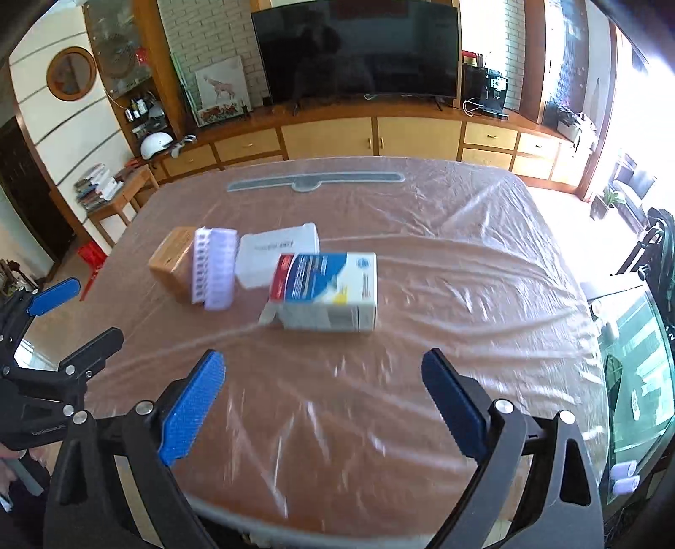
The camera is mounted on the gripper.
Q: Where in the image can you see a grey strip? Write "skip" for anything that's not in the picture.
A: (314, 182)
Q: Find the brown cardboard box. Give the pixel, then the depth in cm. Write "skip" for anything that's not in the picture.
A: (171, 262), 21.3 cm
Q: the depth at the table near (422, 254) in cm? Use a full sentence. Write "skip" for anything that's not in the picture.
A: The distance between the camera and the table near (422, 254) comes out to 25.1 cm.
